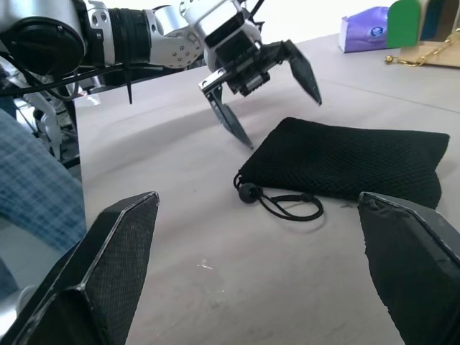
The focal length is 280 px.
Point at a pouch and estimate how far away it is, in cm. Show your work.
Location: (352, 162)
Edges: (255, 152), (434, 170)
Size in pixels = sqrt((434 - 255)^2 + (170 - 152)^2) = 180 px
True size ≈ 13.8 cm
Distance = focal length * true size / size in pixels = 280 * 13.8 / 180 = 21.5 cm
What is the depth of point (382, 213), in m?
0.084
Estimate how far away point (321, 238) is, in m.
0.183
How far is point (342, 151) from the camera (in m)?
0.242
